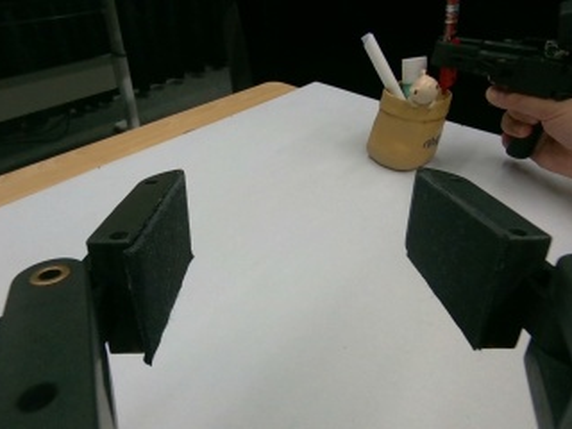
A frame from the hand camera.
Question: How far is the surface at (149, 22) away from the surface at (444, 138)?
1: 1134 mm 2: 2228 mm
Answer: 2: 2228 mm

Question: Depth order question: does the surface at (224, 260) come after the surface at (263, 115) going away from the camera?
1: Yes 2: No
Answer: 2: No

Question: The surface at (149, 22) or the surface at (555, 142), farther from camera?
1: the surface at (555, 142) 2: the surface at (149, 22)
Answer: 2: the surface at (149, 22)

Question: distance from camera to the surface at (376, 165)?
1: 170 mm 2: 276 mm 3: 447 mm
Answer: 3: 447 mm

Question: What's the camera depth reading for the surface at (81, 92)?
1: 1696 mm 2: 1210 mm 3: 2377 mm
Answer: 1: 1696 mm

Question: distance from camera to the surface at (444, 138)?
1: 319 mm 2: 807 mm 3: 508 mm 4: 1285 mm
Answer: 3: 508 mm

